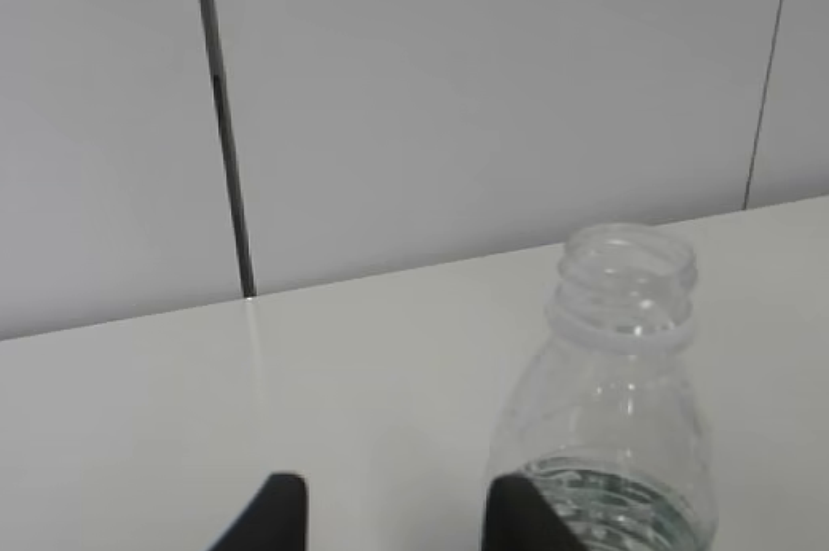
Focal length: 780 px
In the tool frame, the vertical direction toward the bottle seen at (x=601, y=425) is down.
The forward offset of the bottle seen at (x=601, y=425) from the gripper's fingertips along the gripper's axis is 0.063m.
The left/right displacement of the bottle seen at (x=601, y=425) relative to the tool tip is 0.048m to the right.
